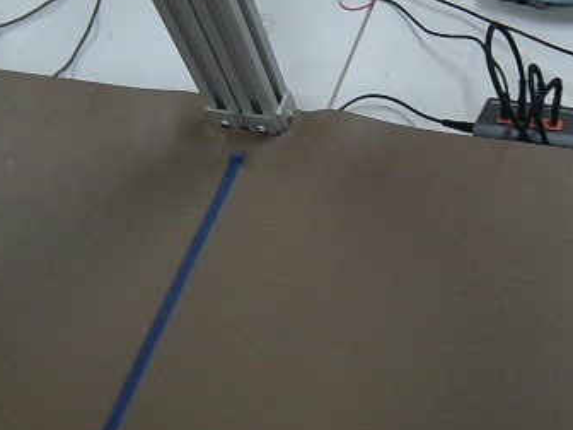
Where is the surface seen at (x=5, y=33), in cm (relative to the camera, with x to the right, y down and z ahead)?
(-32.6, -21.3, 96.6)

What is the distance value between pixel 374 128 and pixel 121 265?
224 millimetres

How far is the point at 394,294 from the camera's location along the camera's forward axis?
55.2cm

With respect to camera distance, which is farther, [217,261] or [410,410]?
[217,261]

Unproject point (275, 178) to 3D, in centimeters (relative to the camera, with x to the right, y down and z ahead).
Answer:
(-0.8, -2.9, 63.2)

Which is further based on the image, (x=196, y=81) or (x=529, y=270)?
(x=196, y=81)

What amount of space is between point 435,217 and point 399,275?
5.4cm

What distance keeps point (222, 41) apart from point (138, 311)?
206mm

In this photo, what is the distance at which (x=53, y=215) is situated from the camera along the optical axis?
26.25 inches

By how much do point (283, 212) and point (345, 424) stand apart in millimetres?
175

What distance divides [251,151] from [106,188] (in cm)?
12.3

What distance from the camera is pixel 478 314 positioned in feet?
1.734

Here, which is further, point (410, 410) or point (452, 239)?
point (452, 239)

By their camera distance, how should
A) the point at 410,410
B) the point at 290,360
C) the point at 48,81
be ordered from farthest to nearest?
the point at 48,81, the point at 290,360, the point at 410,410

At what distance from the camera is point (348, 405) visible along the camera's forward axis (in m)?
0.520

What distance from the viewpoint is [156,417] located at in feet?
1.807

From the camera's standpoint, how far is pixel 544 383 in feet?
1.616

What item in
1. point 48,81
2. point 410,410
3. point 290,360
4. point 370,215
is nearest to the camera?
point 410,410

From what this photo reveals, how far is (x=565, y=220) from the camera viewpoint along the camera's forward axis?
548 mm

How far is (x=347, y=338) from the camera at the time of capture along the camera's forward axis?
21.44 inches

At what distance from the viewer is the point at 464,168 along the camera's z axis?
59.3 centimetres

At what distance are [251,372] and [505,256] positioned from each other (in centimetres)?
19.5

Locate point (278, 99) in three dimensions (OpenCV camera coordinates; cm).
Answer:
(-0.6, -9.2, 63.0)
